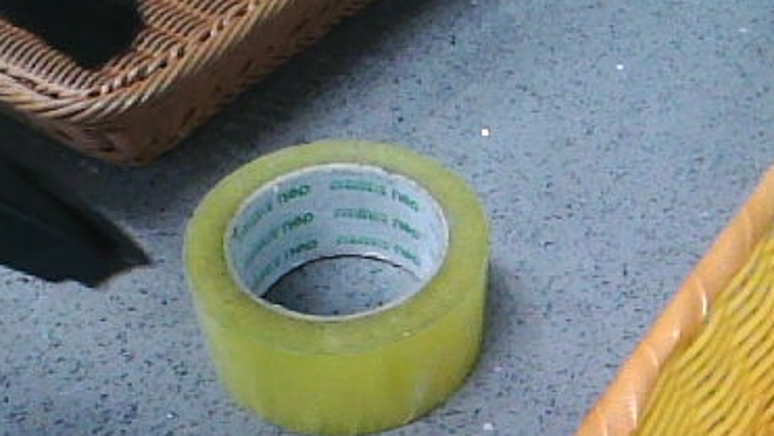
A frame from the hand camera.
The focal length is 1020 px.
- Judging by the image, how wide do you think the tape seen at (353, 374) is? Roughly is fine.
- 4 inches
